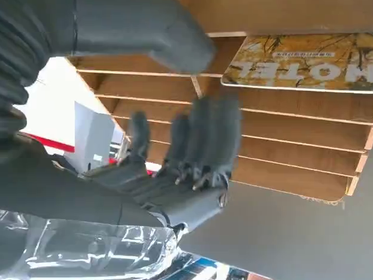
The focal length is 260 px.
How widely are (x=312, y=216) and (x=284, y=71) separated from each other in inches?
12.08

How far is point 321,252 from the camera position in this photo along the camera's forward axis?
1.021 feet

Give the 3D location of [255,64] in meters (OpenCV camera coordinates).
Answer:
(0.026, -0.028, 0.094)

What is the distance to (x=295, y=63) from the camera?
88mm

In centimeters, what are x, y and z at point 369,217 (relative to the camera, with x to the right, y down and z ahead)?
(23.5, 9.9, 31.4)

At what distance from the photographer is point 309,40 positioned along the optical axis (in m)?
0.10

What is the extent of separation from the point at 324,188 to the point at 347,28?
0.13 m

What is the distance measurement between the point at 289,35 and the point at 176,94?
86 millimetres

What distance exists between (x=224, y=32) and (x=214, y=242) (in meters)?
0.30

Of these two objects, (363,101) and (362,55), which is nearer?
(362,55)

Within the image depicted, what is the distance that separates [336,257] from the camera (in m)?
0.30

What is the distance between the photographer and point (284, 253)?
12.69 inches

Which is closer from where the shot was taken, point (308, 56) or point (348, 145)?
point (308, 56)

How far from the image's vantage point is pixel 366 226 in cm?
31.1

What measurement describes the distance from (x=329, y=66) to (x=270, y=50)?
2.4 cm

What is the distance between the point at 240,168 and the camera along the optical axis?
214mm

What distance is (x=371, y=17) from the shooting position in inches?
3.43

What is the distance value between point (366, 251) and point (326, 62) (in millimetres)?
319

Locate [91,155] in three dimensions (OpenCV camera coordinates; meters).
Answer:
(-0.552, 0.093, 1.562)

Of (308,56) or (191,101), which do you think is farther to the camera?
(191,101)

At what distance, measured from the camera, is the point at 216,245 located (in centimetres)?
35.0

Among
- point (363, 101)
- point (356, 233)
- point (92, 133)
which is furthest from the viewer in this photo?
point (92, 133)

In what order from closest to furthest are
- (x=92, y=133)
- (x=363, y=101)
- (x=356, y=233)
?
(x=363, y=101), (x=356, y=233), (x=92, y=133)
